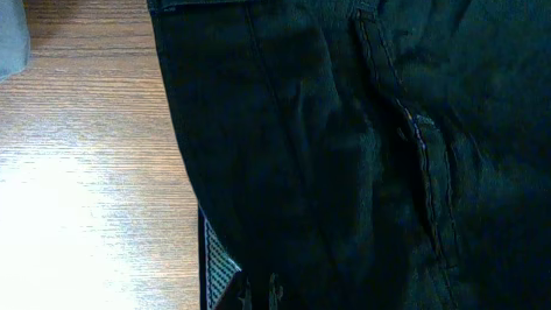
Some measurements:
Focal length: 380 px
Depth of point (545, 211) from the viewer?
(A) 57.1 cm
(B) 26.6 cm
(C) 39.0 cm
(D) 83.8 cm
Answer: B
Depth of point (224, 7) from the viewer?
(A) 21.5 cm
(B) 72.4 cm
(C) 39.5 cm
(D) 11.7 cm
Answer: A
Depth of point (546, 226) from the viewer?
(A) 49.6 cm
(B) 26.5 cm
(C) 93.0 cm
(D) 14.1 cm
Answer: B
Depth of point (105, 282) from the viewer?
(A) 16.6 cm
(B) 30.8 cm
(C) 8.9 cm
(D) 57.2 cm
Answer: B
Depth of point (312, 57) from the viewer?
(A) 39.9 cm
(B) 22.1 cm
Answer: B
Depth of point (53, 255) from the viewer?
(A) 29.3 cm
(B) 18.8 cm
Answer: A
